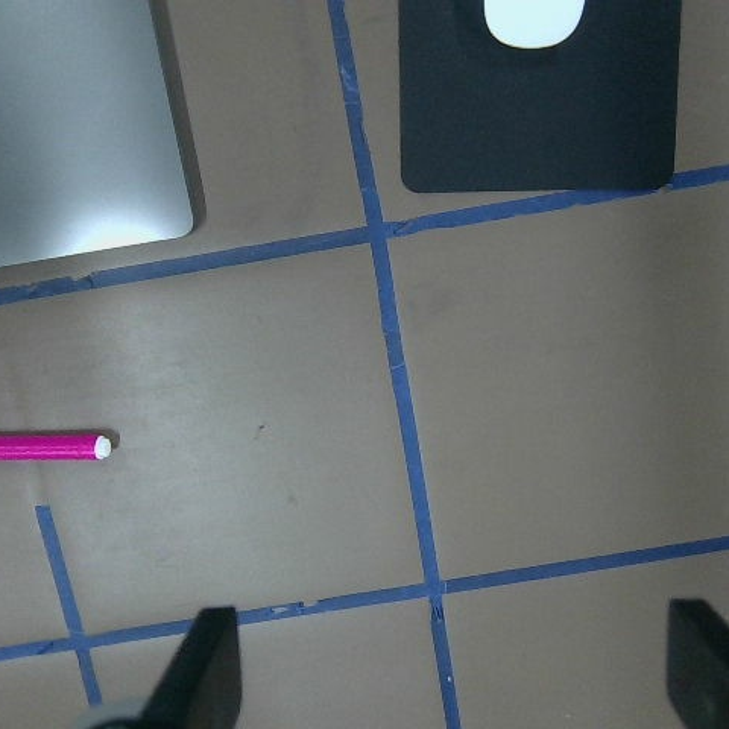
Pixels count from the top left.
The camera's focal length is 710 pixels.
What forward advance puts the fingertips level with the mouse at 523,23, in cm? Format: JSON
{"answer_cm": 26.4}
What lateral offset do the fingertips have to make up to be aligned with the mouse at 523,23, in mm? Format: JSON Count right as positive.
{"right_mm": 59}
